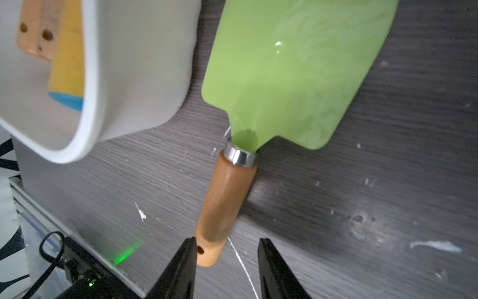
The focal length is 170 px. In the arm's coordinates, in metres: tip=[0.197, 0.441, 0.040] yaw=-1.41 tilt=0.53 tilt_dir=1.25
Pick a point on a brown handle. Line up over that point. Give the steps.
Brown handle: at (231, 180)
Going straight down, the gripper lands at: (247, 221)
Gap right in the image: about -0.001 m
Gap up in the image: about 0.037 m
Image right, in the arm's axes = (cos(yaw), sin(yaw)) = (cos(-1.41), sin(-1.41)) = (0.160, -0.987)
Image up, in the arm's axes = (-sin(yaw), cos(yaw)) = (0.987, 0.160)
Move = gap right * image right + gap up * image up = -0.001 * (0.160, -0.987) + 0.037 * (0.987, 0.160) = (0.036, 0.007) m
Target = tip + move = (0.197, 0.441) + (0.036, 0.007) = (0.233, 0.448) m
Distance to move = sqrt(0.036^2 + 0.007^2) = 0.037 m
Lined up before moving (within 0.02 m)? 0.037 >= 0.02, so no
